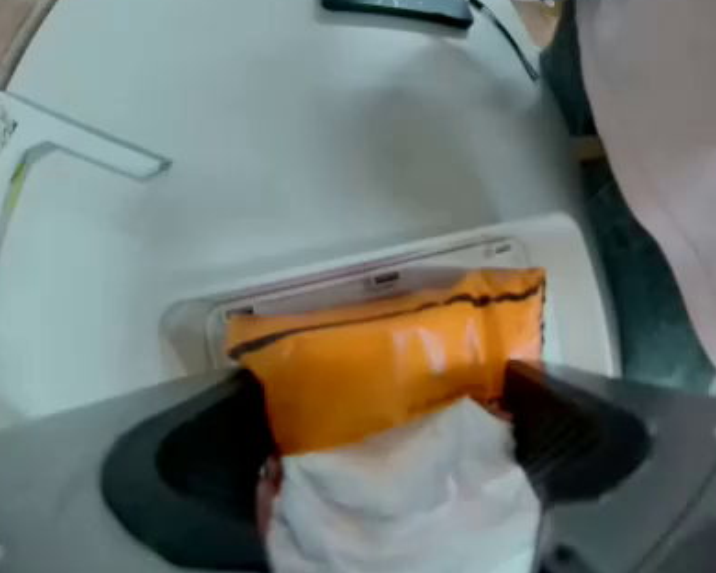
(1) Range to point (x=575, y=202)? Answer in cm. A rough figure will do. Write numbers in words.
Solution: nineteen centimetres
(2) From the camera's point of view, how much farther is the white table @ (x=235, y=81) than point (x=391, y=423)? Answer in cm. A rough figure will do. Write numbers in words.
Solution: nine centimetres
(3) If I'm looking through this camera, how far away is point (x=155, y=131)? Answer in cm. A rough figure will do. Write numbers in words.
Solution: sixteen centimetres
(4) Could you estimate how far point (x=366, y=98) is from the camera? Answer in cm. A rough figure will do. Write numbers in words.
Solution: seventeen centimetres
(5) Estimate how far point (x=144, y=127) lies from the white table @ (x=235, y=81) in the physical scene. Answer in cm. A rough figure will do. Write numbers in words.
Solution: eight centimetres
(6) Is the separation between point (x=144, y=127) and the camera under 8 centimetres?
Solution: no
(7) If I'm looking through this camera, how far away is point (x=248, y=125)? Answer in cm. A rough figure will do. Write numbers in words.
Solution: sixteen centimetres
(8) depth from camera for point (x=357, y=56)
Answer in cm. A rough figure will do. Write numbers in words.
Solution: seventeen centimetres
